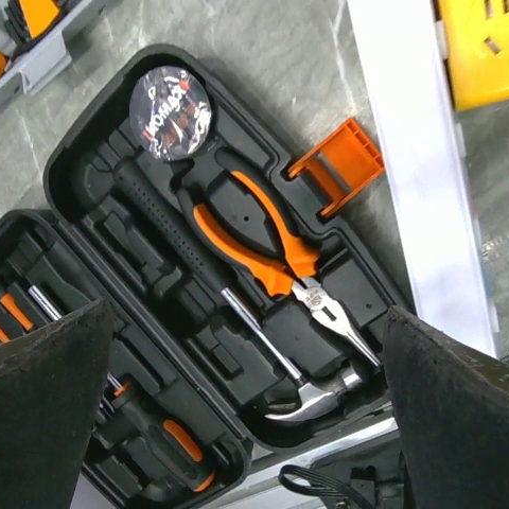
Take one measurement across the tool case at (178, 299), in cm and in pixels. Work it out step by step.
True span ≈ 25.3 cm
Edges: (48, 161), (313, 443)
Span in the image = √((313 - 48)² + (443 - 161)²) = 387 px
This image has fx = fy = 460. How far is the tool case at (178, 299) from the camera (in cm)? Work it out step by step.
Depth = focal length · true span / span in the image = 460 · 25.3 / 387 = 30.1 cm
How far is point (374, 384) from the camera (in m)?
0.289
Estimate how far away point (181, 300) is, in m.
0.325
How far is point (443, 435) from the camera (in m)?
0.096
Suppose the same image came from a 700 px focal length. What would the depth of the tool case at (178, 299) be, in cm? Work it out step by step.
Depth = focal length · true span / span in the image = 700 · 25.3 / 387 = 45.8 cm
